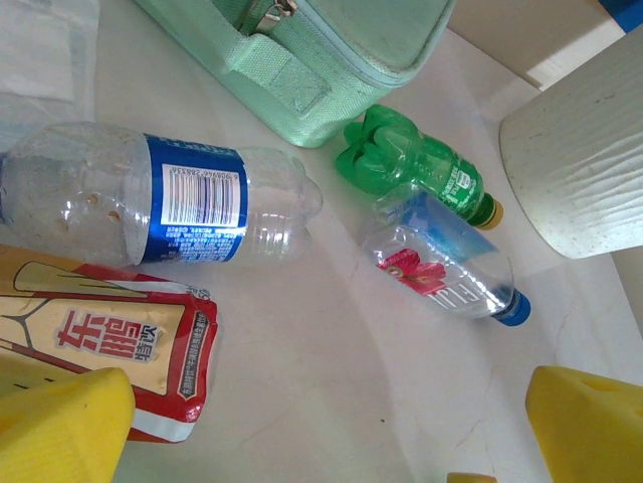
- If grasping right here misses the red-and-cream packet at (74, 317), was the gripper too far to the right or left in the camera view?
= right
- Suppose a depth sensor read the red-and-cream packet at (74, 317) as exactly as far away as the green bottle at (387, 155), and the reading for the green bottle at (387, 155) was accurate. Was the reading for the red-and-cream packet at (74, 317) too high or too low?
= too high
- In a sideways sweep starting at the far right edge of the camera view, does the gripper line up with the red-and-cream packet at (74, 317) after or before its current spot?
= after
